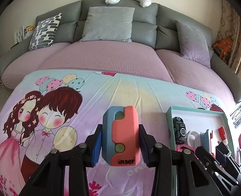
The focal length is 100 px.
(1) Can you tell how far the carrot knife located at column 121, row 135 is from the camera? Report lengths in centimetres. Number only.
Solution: 9.7
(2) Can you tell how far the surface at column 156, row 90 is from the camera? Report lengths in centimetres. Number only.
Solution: 31.0
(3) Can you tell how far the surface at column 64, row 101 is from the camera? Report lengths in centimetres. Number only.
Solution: 24.3
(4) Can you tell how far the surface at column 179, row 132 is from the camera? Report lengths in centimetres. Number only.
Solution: 18.3
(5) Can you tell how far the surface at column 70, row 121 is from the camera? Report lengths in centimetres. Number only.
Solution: 20.9
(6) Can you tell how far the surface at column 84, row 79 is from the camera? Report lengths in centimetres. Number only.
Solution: 31.6
